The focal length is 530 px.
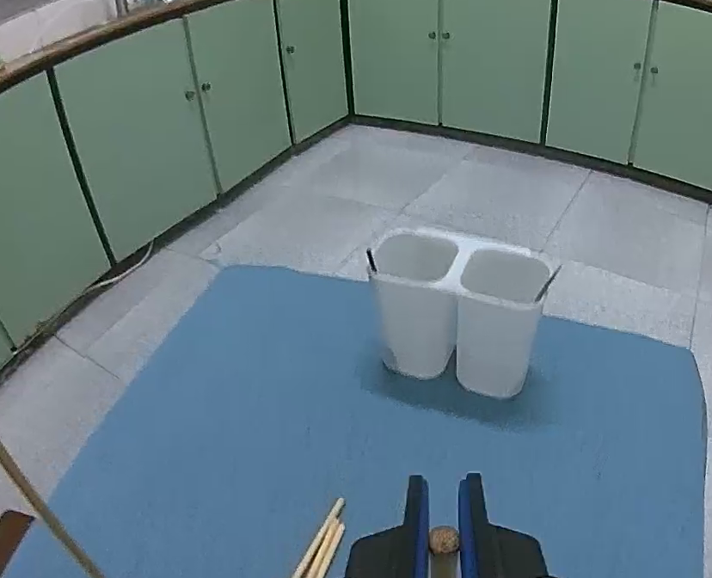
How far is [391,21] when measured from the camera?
209.7cm

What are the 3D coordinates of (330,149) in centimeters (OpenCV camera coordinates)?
(-12.4, -62.0, 229.6)

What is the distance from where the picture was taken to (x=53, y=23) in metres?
1.598

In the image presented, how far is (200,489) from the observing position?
433 millimetres

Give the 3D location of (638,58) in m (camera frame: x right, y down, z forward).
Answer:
(0.977, -0.878, 1.597)

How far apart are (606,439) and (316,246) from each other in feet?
4.351

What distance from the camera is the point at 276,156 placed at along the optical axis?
2.146m

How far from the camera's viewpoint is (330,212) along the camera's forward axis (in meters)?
1.836

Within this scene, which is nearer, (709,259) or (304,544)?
(304,544)

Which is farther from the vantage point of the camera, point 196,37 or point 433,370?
point 196,37

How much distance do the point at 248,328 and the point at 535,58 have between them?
175.9 cm

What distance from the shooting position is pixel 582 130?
1897 mm

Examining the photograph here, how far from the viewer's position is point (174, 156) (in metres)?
1.710

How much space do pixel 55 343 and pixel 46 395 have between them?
0.225 m

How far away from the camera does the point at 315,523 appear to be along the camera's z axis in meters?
0.396

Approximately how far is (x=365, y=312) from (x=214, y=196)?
4.904 feet

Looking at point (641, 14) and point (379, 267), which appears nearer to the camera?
point (379, 267)
